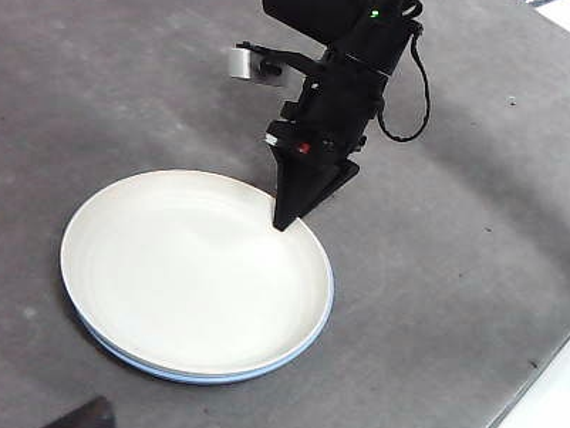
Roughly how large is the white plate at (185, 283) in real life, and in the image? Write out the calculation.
Actual span ≈ 20.7 cm
Edges: (63, 277), (331, 277)
Apparent span = 331 − 63 = 268 px
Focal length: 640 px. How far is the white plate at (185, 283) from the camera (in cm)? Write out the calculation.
Depth = focal length × actual span ÷ apparent span = 640 × 20.7 ÷ 268 = 49.4 cm
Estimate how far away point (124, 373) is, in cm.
45.9
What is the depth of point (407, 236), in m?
0.630
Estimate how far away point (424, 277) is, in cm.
59.9
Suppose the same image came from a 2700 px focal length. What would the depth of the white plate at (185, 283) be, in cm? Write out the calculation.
Depth = focal length × actual span ÷ apparent span = 2700 × 20.7 ÷ 268 = 208.5 cm
